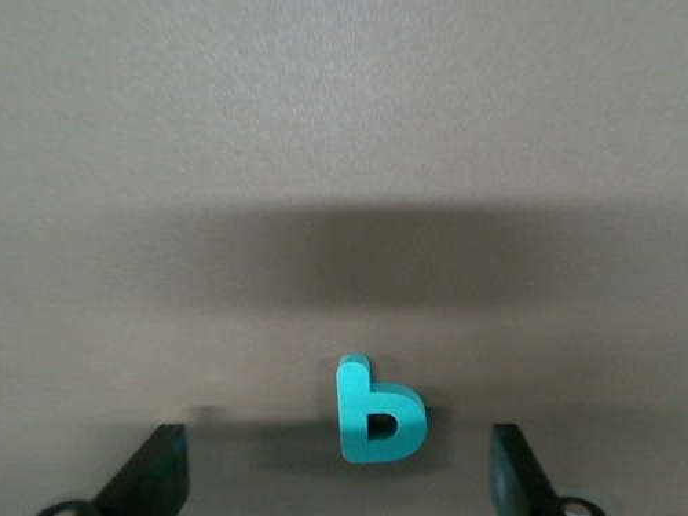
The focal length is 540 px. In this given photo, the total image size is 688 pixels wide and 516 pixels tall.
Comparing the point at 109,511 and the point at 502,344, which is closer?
the point at 109,511

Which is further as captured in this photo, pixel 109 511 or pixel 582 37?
pixel 582 37

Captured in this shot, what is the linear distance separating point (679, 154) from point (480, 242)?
61 millimetres

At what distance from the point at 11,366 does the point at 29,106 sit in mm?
77

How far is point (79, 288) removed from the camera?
15.9cm

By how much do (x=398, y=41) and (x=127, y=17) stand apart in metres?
0.07

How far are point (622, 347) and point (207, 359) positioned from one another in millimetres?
124

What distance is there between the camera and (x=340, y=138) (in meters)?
0.15

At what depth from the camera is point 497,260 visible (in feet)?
0.50

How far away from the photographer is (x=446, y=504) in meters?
0.17

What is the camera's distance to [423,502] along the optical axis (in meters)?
0.17

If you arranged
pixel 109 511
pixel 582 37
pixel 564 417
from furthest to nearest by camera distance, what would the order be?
pixel 564 417, pixel 582 37, pixel 109 511

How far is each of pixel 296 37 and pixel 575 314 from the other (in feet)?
0.37

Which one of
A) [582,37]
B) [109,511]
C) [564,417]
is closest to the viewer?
[109,511]

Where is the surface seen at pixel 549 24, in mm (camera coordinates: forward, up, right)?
(139, 64, 56)

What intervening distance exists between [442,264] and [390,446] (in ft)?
0.18

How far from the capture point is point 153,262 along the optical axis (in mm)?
157

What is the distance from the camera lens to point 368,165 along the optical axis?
0.15 m

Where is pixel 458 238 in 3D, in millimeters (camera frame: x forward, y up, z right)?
(152, 6, 33)

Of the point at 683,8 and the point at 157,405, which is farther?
the point at 157,405

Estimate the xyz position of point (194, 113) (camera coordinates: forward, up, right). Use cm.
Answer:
(14.8, 4.0, -4.1)

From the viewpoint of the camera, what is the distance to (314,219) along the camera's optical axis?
0.15 metres

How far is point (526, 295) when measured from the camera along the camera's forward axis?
0.15m
